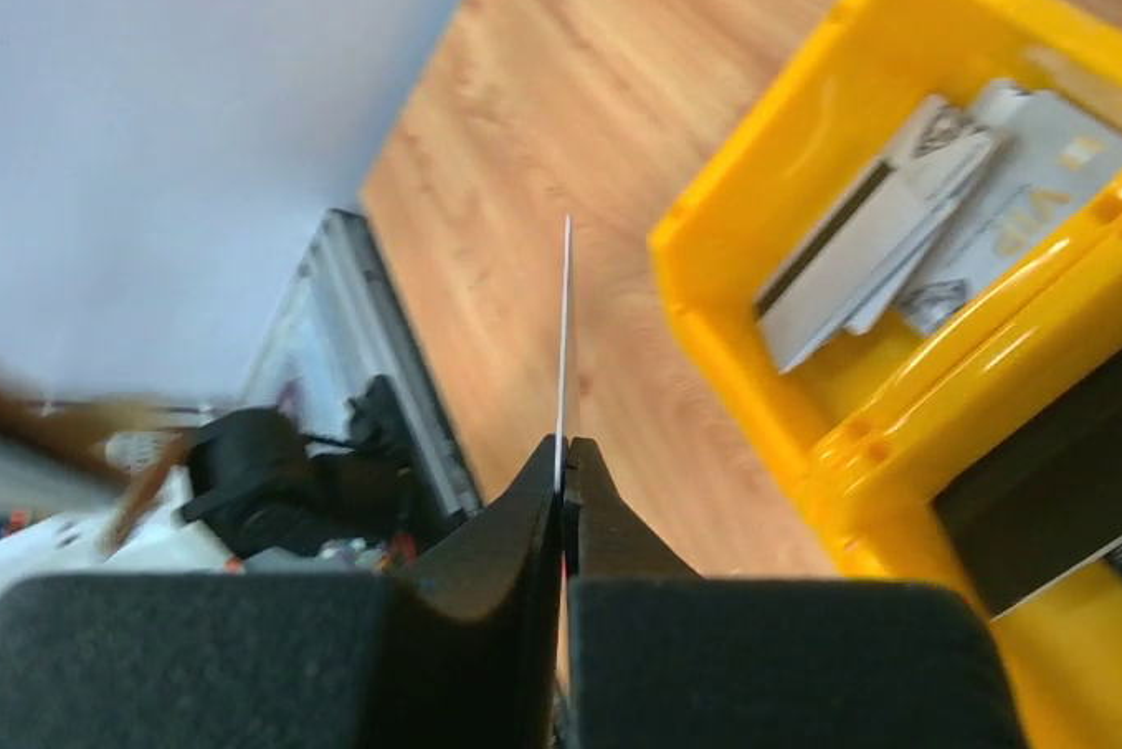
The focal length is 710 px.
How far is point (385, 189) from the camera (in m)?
0.62
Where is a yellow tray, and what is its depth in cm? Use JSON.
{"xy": [929, 30], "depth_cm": 24.9}
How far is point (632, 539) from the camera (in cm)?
8.9
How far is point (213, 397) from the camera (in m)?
0.79
